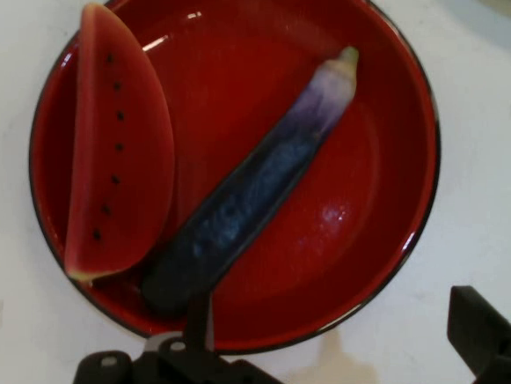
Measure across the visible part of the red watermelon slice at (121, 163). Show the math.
True size ≈ 13.9 cm
Opposite edges: (114, 274), (131, 32)
Apparent size = √((131 − 114)² + (274 − 32)²) = 243 px
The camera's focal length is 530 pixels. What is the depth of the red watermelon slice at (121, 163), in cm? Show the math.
Depth = focal length × true size / apparent size = 530 × 13.9 / 243 = 30.3 cm
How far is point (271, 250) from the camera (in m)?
0.329
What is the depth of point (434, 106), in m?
0.305
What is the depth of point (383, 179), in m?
0.327
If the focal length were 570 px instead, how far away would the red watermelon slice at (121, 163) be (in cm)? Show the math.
Depth = focal length × true size / apparent size = 570 × 13.9 / 243 = 32.6 cm
